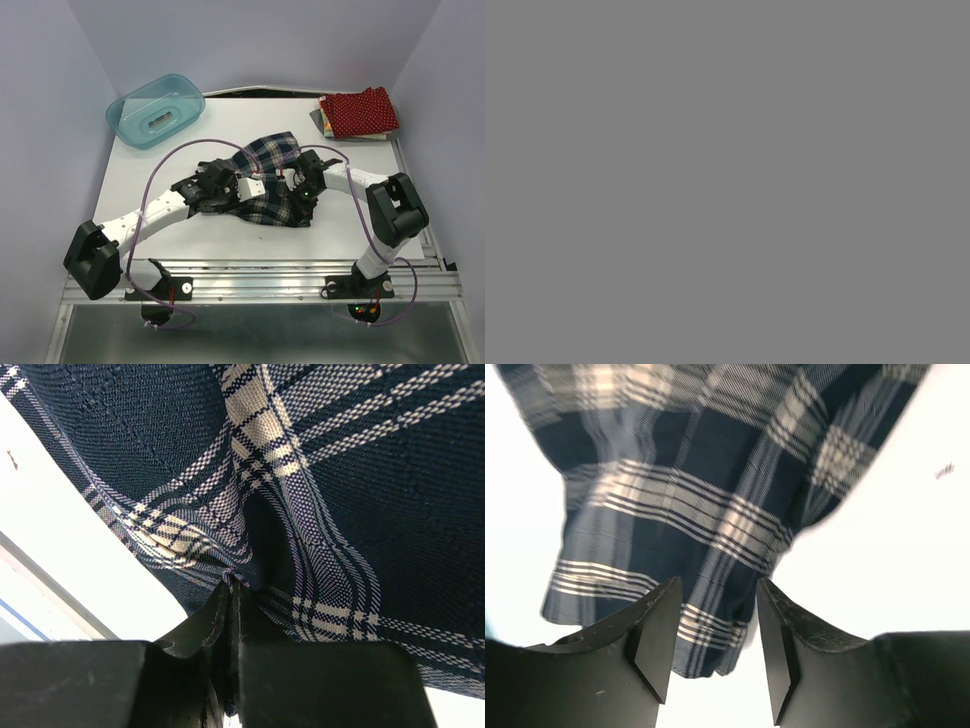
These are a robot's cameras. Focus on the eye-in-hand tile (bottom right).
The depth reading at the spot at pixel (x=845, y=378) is 18.7 cm.
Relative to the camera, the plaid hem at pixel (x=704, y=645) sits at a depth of 22.4 cm.
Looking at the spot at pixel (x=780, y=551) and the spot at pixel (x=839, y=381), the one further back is the spot at pixel (x=780, y=551).
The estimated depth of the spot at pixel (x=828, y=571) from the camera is 23.1 cm.
